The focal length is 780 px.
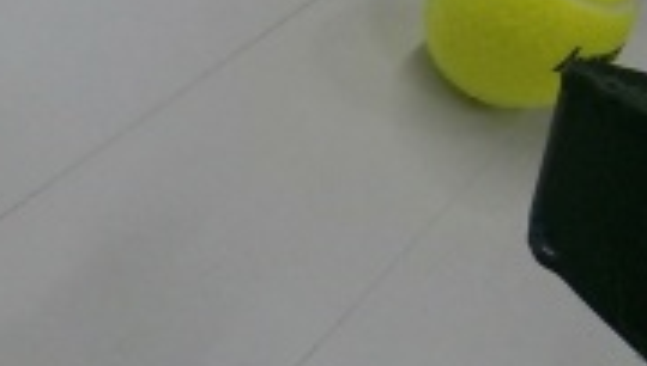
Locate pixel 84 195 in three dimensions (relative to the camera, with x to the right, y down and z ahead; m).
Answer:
(-0.073, 0.004, 0.232)

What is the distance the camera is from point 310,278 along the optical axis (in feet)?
0.786

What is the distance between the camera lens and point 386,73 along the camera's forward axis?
0.303 meters

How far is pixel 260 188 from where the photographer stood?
254 mm

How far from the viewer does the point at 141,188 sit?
0.239 meters

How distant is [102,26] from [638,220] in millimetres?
225

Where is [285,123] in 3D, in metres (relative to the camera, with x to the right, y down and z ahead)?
(-0.014, -0.021, 0.274)

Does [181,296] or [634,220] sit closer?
[634,220]

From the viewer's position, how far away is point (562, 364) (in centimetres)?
24.8

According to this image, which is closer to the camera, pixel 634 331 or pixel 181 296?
pixel 634 331

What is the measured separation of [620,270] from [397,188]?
180 millimetres

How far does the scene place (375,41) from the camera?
313mm

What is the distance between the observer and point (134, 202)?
236 millimetres

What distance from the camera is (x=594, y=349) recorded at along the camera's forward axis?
0.838ft

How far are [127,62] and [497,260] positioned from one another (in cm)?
14.0

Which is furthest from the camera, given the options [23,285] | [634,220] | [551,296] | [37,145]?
[551,296]

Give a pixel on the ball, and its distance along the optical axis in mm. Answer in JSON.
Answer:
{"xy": [530, 5], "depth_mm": 261}

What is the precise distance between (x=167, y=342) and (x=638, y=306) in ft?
0.483
